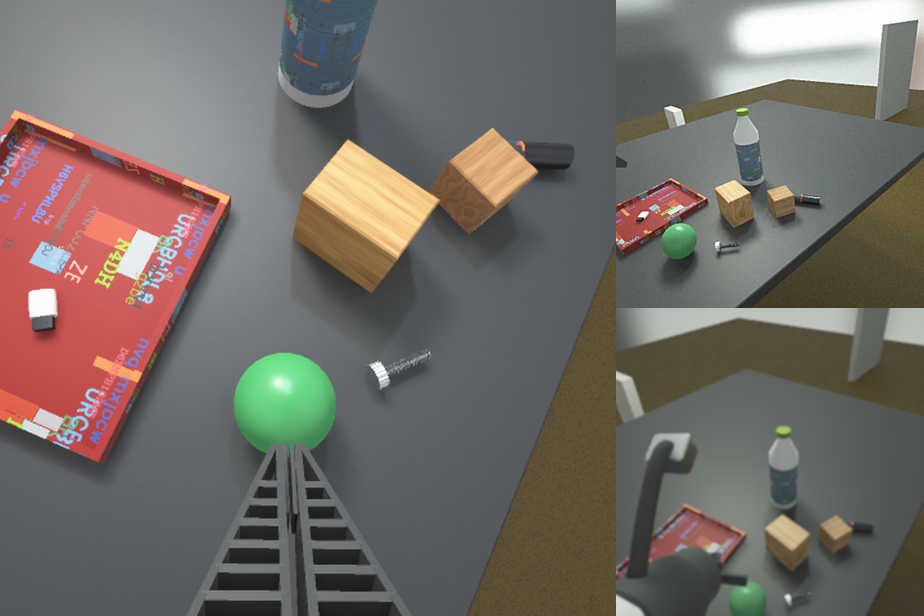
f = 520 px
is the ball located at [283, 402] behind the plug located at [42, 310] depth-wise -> nope
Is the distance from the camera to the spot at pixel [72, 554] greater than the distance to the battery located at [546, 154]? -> nope
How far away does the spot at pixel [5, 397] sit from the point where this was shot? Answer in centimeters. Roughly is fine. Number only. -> 35
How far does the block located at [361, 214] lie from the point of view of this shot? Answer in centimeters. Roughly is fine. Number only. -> 35
